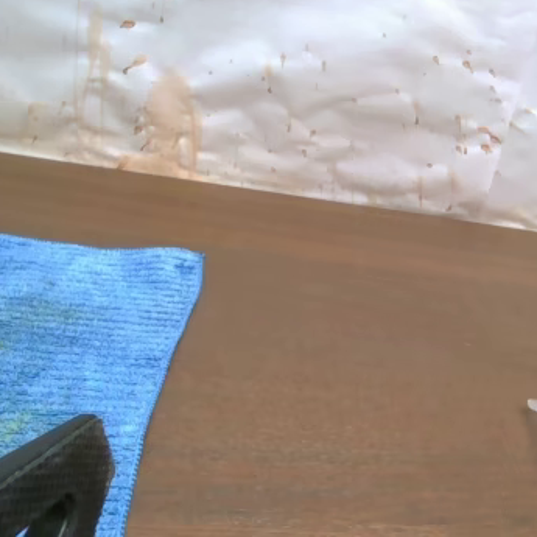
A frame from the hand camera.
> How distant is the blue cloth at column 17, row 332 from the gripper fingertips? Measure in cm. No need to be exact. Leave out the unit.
32
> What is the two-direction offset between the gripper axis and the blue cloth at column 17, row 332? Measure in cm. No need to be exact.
23 left / 12 down
